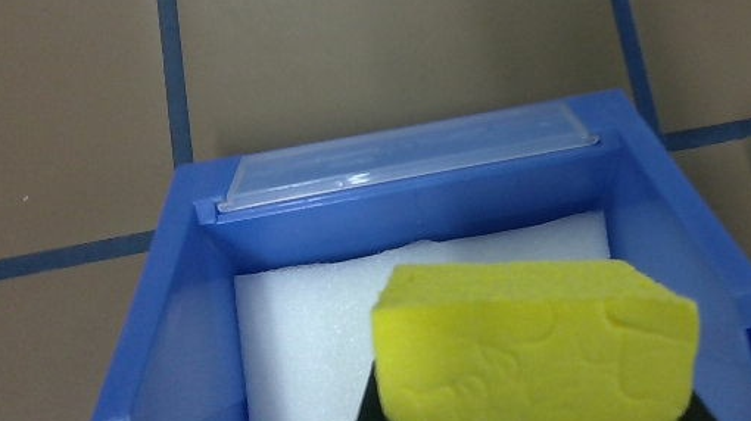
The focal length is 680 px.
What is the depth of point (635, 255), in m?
0.282
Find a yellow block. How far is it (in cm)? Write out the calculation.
Pixel: (538, 379)
Edges: (379, 380), (691, 380)
Apparent span = 691 - 379 = 312 px
Actual span ~ 5.7 cm
Distance = focal length * actual span / apparent span = 680 * 5.7 / 312 = 12.4 cm
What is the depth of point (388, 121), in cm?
35.3
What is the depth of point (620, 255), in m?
0.301
